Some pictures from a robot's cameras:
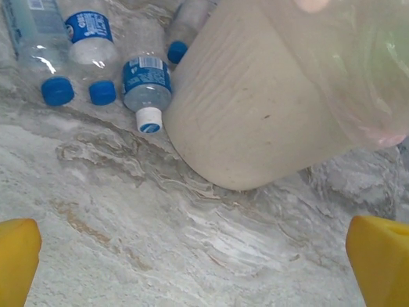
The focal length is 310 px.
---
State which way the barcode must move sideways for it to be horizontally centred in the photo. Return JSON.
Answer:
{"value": "right"}
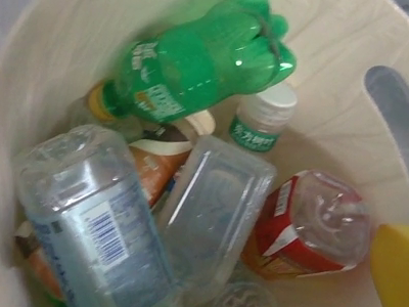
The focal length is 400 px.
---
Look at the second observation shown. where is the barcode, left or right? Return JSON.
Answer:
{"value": "left"}
